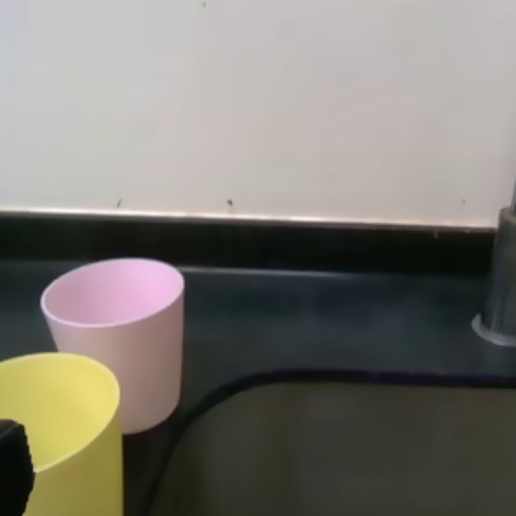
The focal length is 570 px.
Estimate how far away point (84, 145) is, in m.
0.49
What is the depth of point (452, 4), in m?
0.42
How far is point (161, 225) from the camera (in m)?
0.50
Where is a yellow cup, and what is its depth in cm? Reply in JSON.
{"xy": [51, 391], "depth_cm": 26.5}
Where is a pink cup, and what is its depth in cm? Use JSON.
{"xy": [112, 304], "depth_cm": 34.8}
